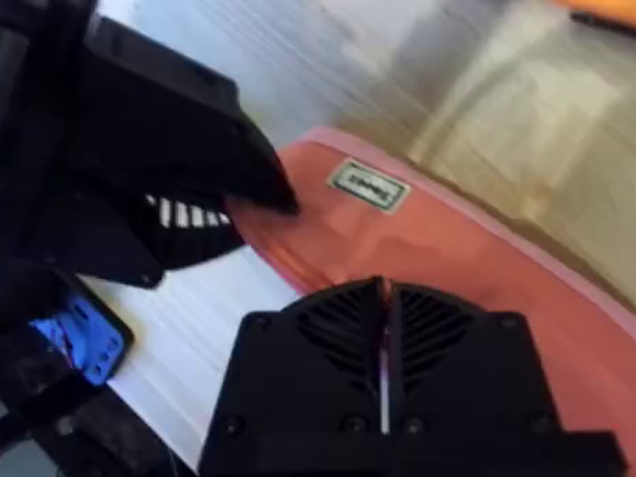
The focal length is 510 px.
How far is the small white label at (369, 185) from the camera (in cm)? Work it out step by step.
Actual span ≈ 3.6 cm
Opposite edges: (338, 170), (402, 201)
Span in pixels = sqrt((402 - 338)^2 + (201 - 170)^2) = 71 px
Depth = focal length * actual span / span in pixels = 510 * 3.6 / 71 = 25.9 cm
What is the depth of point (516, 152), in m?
0.26
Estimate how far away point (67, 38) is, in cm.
14.5
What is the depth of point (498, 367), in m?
0.14
